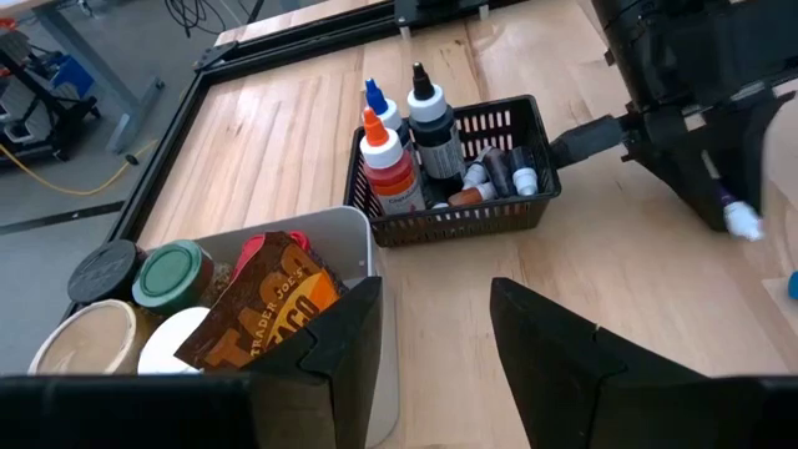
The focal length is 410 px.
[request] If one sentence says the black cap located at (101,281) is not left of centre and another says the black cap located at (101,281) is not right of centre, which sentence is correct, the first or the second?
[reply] the second
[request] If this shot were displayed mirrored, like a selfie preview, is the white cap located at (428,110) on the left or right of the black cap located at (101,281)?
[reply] left
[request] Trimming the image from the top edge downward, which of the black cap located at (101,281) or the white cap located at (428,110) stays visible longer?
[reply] the black cap
